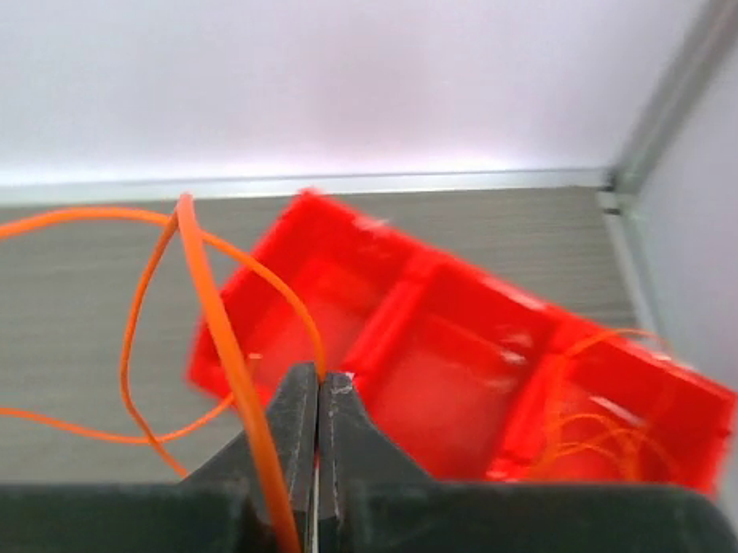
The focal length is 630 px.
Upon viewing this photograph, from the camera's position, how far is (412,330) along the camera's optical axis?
1.708 ft

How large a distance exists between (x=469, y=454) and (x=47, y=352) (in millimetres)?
362

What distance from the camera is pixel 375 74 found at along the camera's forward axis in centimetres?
54.8

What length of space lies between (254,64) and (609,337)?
35.6 cm

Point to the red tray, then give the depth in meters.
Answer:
[455,348], 0.530 meters

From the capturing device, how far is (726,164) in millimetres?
534

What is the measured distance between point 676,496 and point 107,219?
0.62 m

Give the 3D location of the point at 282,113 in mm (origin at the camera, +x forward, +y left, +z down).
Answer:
(575, 79, -148)

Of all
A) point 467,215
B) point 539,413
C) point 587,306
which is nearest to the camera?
point 539,413

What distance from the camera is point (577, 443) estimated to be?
0.49m

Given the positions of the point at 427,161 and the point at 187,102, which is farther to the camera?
the point at 427,161

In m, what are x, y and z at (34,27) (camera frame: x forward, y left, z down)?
(0.484, 0.264, -0.196)

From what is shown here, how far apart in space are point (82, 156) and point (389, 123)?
0.30 metres

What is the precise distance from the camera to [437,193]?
62.7 cm

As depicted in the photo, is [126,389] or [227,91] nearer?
[126,389]

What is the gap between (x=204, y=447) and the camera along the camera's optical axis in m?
0.48

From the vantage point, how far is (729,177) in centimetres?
53.0

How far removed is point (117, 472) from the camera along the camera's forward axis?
1.514 feet
